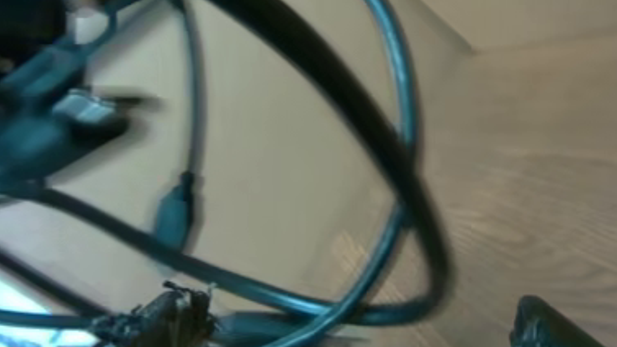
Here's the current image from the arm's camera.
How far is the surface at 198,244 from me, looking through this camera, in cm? 90.7 cm
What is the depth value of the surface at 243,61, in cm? 88.6 cm
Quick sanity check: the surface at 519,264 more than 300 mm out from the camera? Yes
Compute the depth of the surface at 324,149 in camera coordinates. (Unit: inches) 36.5 in
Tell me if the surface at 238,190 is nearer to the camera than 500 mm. No
